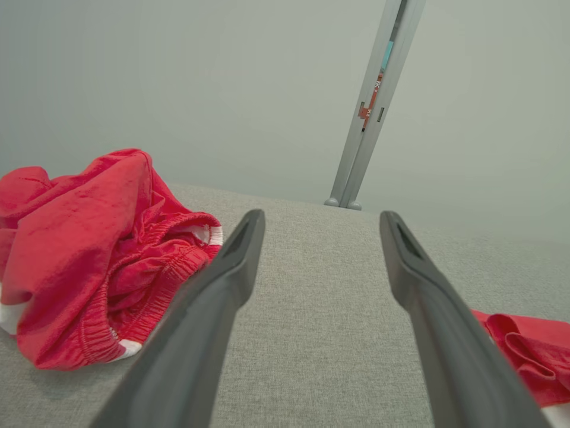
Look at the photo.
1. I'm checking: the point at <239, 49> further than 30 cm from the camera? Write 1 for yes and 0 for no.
1
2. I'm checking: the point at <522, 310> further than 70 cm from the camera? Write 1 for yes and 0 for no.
0
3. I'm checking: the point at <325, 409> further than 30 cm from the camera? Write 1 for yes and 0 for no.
0
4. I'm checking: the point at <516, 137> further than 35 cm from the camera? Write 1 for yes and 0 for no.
1
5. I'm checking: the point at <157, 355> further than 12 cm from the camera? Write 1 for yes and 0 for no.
0
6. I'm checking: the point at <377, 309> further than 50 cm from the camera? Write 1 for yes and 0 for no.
0
